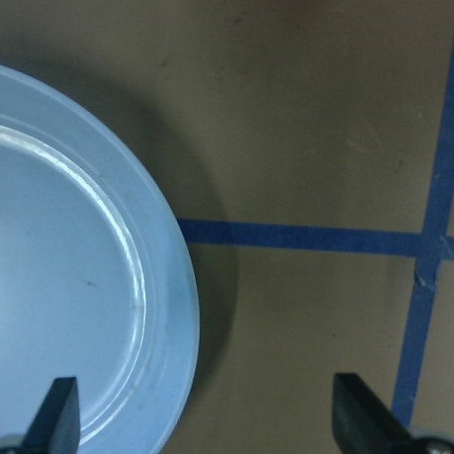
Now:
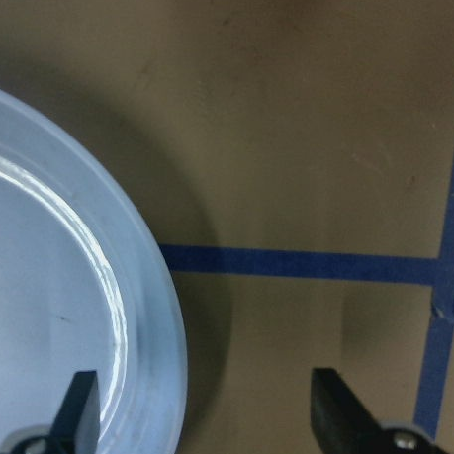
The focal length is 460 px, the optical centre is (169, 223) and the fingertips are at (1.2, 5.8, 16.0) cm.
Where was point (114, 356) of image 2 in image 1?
[133, 317]
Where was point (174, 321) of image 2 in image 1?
[188, 286]
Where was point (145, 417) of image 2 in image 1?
[161, 370]
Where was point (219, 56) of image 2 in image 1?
[230, 51]
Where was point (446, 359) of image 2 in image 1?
[427, 323]
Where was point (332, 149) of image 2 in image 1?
[329, 135]
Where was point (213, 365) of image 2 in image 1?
[220, 326]
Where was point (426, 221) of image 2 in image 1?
[411, 199]
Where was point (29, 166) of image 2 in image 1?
[61, 148]
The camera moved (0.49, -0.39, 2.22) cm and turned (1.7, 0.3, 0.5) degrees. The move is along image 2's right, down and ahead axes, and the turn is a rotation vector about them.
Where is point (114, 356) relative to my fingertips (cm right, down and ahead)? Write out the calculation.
In image 1: (133, 317)
Lens distortion: small
Corrected for the turn = (133, 317) rotated by (-1.7, -0.3, -0.5) degrees = (131, 332)
Parallax in y = 332 - 356 = -24 px
Pixels from centre = 332 - 223 = 109 px
Depth = (focal length * move down - pixels from centre * move ahead) / parallax = (460 * (-0.39) - 109 * 2.22) / (-24) = (-179.4 - 241.98) / (-24) = -421.38 / (-24) = 17.6 cm
Right of the camera = (x - centre x) * depth / focal length = (114 - 169) * 17.6 / 460 = -2.1 cm
Down from the camera = (y - centre y) * depth / focal length = (356 - 223) * 17.6 / 460 = 5.1 cm
From the fingertips = (right, down, depth) - fingertips = (-2.1, 5.1, 17.6) - (1.2, 5.8, 16.0) = (-3.3, -0.7, 1.6) cm
Would the fingertips close on that exact spot? no
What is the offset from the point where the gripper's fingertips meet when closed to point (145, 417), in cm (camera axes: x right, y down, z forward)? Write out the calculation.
In image 1: (161, 370)
Lens distortion: small
Corrected for the turn = (161, 370) rotated by (-1.7, -0.3, -0.5) degrees = (160, 385)
Parallax in y = 385 - 417 = -32 px
Pixels from centre = 385 - 223 = 162 px
Depth = (focal length * move down - pixels from centre * move ahead) / parallax = (460 * (-0.39) - 162 * 2.22) / (-32) = (-179.4 - 359.64) / (-32) = -539.04 / (-32) = 16.8 cm
Right of the camera = (x - centre x) * depth / focal length = (145 - 169) * 16.8 / 460 = -0.9 cm
Down from the camera = (y - centre y) * depth / focal length = (417 - 223) * 16.8 / 460 = 7.1 cm
From the fingertips = (right, down, depth) - fingertips = (-0.9, 7.1, 16.8) - (1.2, 5.8, 16.0) = (-2.1, 1.3, 0.8) cm
Would the fingertips close on that exact spot? maybe
